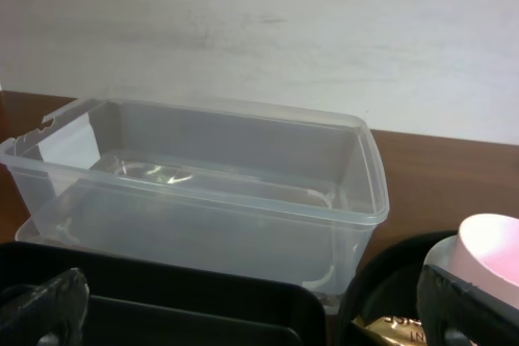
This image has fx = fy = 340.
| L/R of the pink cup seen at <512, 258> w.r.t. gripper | right |
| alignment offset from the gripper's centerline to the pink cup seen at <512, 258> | 20.6 centimeters right, 11.3 centimeters down |
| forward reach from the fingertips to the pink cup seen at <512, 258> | 13.7 centimeters |
